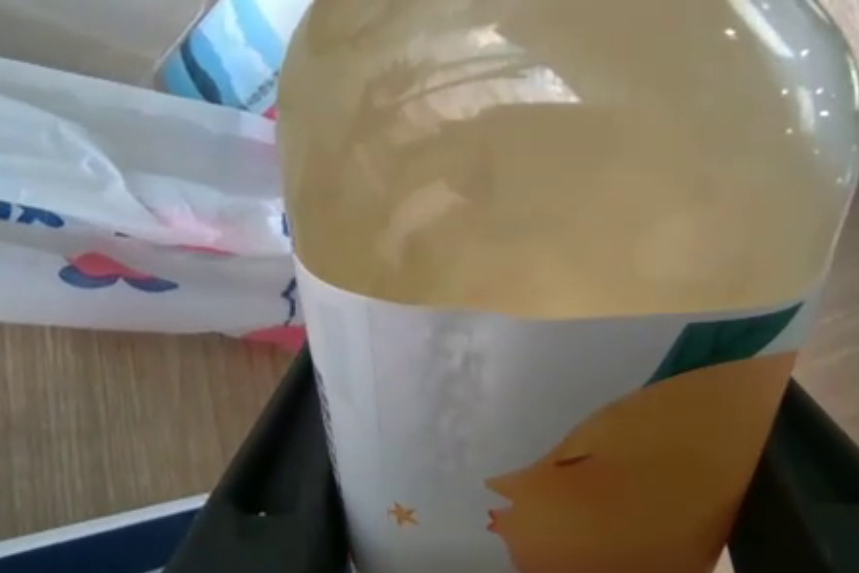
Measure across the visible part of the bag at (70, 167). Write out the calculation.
Real size ≈ 7.0 cm
Opposite edges: (57, 324), (79, 77)
Apparent size = √((79 − 57)² + (324 − 77)²) = 248 px
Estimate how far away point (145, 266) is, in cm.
18.8
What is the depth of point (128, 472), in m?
0.20
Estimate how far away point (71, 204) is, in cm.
15.7
